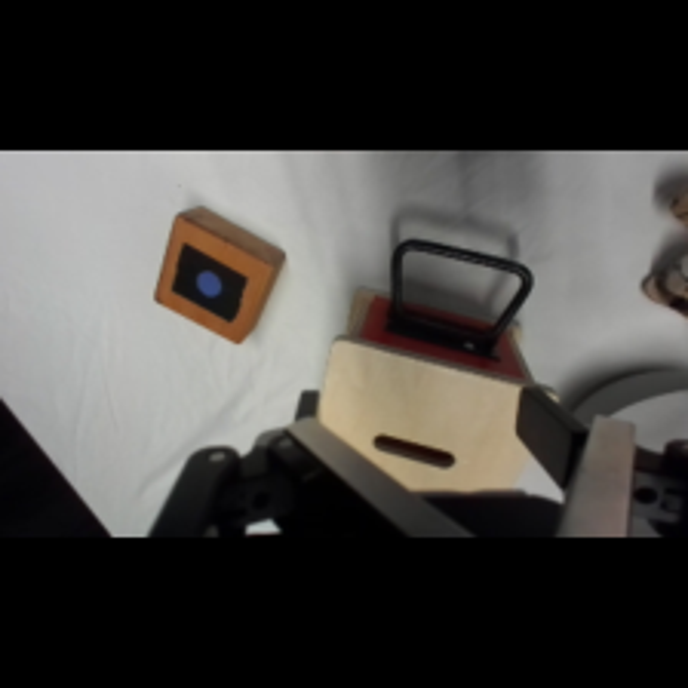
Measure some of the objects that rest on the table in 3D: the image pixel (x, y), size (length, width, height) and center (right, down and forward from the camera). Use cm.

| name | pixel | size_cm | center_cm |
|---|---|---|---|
| orange wooden block | [216, 274] | [9.5, 9.3, 3.8] | [-11.0, -6.3, 34.1] |

